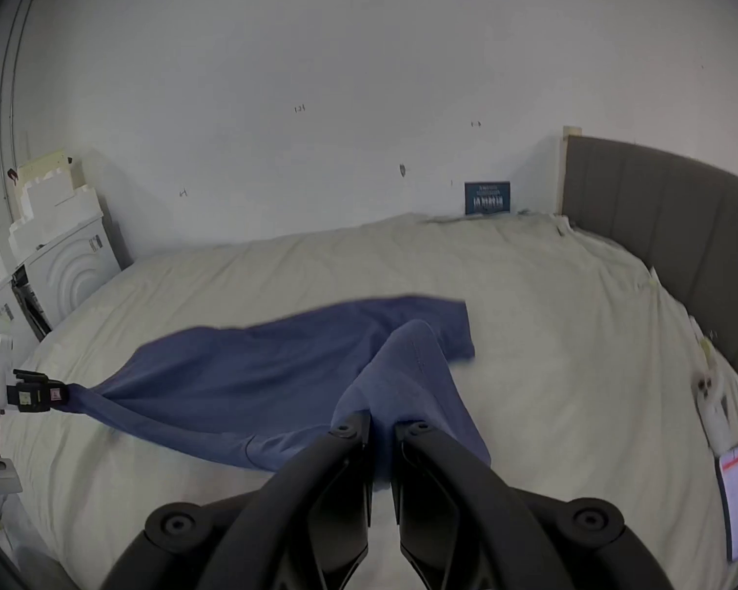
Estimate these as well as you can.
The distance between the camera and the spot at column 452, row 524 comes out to 2.1 inches.
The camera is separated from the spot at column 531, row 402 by 11.3 inches.
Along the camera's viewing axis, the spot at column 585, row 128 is 27.8 inches out.
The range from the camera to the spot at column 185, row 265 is 36.1 inches.
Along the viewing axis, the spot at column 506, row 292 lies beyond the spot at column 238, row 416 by 5.8 inches.
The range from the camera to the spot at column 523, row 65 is 25.1 inches.
